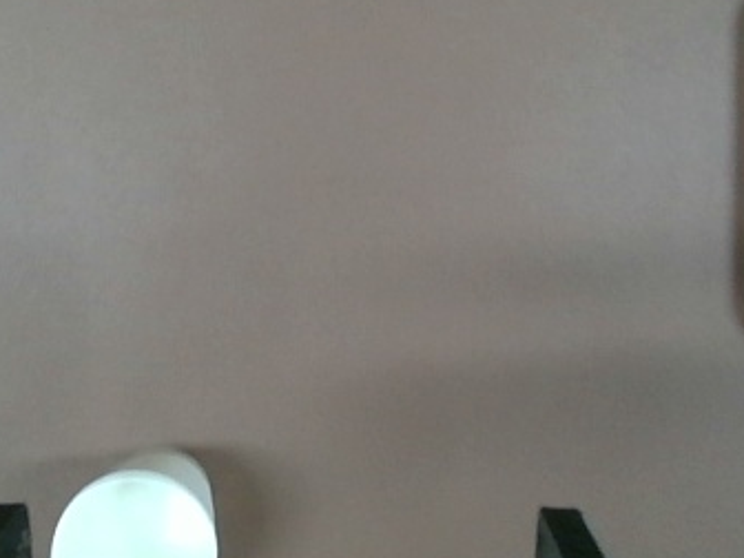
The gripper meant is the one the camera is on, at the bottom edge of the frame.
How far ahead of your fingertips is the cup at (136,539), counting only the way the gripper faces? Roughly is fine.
0.23m.
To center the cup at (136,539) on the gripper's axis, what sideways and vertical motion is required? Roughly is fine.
Left: 0.08m, down: 0.10m.
